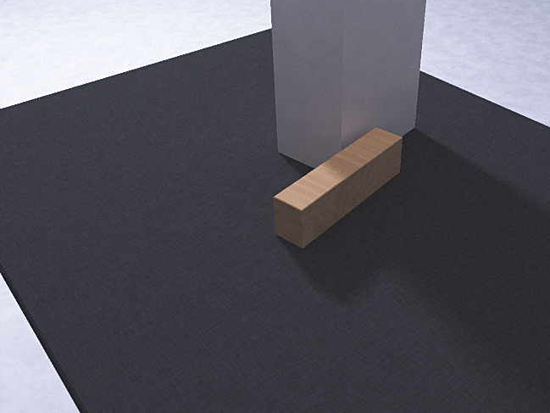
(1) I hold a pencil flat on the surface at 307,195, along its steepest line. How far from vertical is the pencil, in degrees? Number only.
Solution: 90
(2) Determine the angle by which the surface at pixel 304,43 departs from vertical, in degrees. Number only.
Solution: 0
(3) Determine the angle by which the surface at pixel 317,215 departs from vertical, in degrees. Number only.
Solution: 0
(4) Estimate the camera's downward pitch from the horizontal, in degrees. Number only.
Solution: 37
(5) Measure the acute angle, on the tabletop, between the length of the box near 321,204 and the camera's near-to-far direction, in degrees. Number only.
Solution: 44
